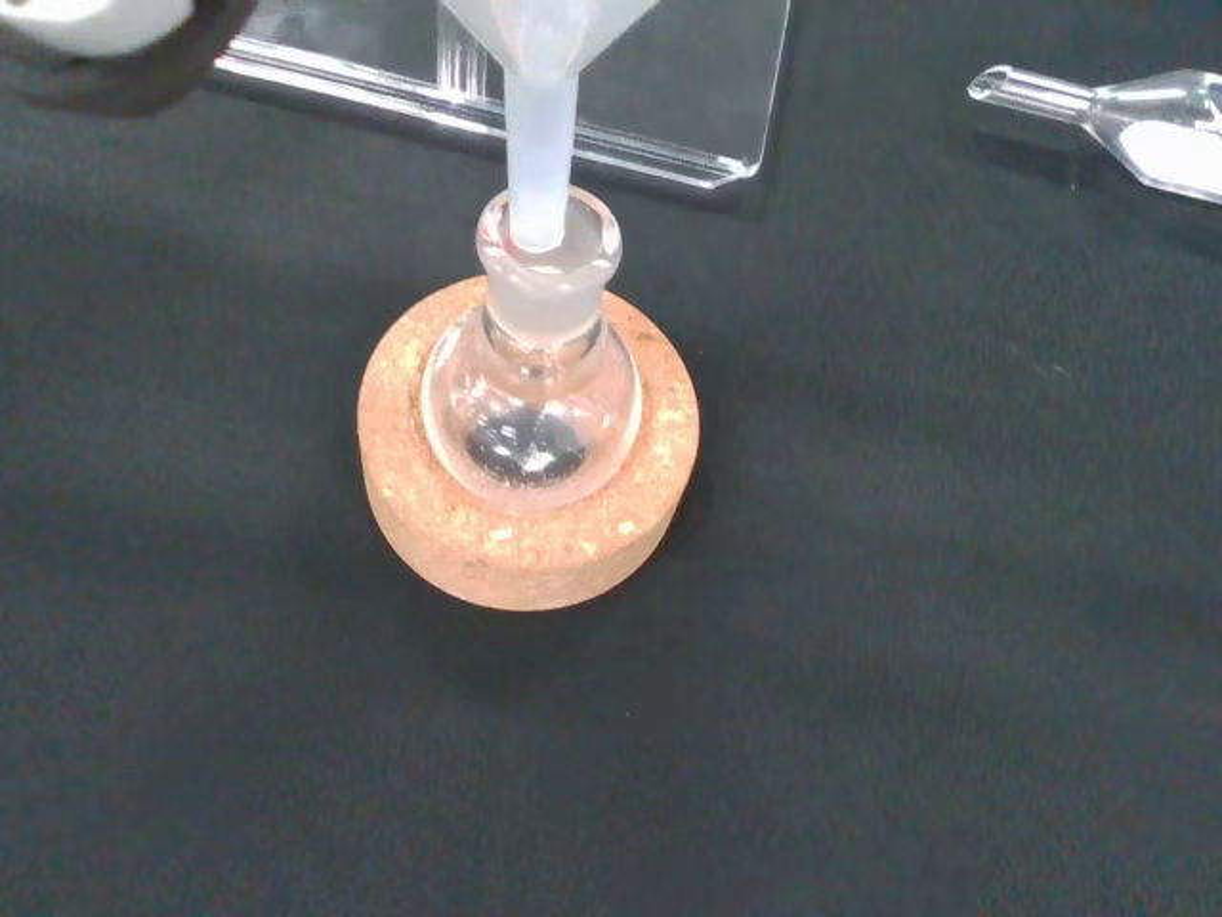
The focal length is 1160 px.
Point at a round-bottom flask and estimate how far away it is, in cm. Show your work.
Location: (531, 383)
Opposite edges: (429, 357), (624, 346)
Apparent size = sqrt((624 - 429)^2 + (357 - 346)^2) = 195 px
Real size: about 4.4 cm
Distance = focal length * real size / apparent size = 1160 * 4.4 / 195 = 26.2 cm
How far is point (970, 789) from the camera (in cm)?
27.2
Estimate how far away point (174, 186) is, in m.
0.318
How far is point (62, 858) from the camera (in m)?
0.240
